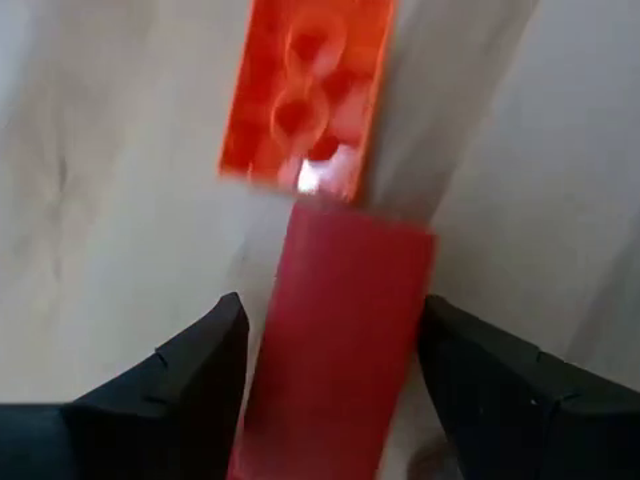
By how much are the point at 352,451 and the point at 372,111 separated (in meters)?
0.073

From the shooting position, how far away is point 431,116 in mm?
116

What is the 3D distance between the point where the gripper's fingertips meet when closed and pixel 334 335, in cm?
2.2

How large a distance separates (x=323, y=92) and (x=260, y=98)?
0.014 meters

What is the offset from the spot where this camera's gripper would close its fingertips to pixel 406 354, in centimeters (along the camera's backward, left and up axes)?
(2.0, -1.5, -0.3)

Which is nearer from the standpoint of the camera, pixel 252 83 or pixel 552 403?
pixel 552 403

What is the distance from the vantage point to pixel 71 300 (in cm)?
12.6

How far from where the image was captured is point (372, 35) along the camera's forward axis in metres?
0.096

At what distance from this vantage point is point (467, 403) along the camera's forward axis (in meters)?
0.082

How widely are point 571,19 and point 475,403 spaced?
0.098 meters

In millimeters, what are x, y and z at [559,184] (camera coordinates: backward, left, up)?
(-113, -60, 14)

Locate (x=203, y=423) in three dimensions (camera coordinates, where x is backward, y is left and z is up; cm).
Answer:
(-6.8, 1.9, -3.0)

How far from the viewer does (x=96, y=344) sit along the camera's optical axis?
12.5cm

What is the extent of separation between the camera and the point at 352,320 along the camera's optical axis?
0.088 meters

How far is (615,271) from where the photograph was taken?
0.368 feet

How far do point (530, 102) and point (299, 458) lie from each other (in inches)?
4.03

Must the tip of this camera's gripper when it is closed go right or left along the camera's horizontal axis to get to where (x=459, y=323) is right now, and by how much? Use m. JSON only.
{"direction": "right", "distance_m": 0.025}

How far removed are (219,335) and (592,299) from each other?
0.094m

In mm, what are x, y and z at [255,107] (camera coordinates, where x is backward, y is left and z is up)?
(-99, 15, 31)

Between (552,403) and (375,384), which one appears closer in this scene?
(552,403)

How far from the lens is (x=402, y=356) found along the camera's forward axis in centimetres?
8.9

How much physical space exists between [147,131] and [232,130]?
1.54 inches

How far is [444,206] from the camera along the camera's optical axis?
0.380 ft

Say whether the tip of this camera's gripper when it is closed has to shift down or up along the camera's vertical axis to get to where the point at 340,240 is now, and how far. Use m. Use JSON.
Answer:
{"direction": "up", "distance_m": 0.020}

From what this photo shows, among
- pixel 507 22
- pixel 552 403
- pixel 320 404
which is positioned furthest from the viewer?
pixel 507 22

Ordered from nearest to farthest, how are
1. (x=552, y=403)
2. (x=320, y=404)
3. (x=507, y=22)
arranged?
(x=552, y=403)
(x=320, y=404)
(x=507, y=22)
